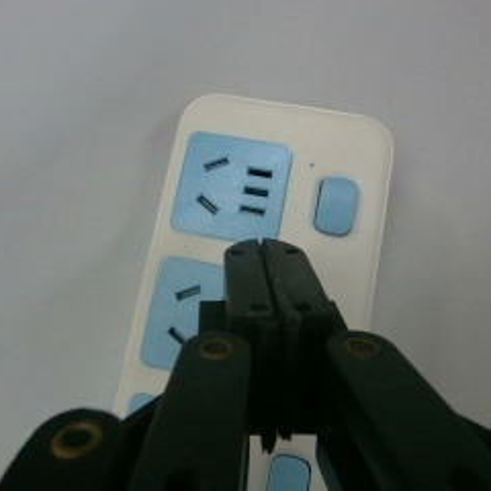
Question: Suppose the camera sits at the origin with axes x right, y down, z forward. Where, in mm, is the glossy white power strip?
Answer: (36, -33, 143)

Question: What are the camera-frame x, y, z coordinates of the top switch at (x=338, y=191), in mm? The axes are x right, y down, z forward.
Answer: (35, -17, 139)

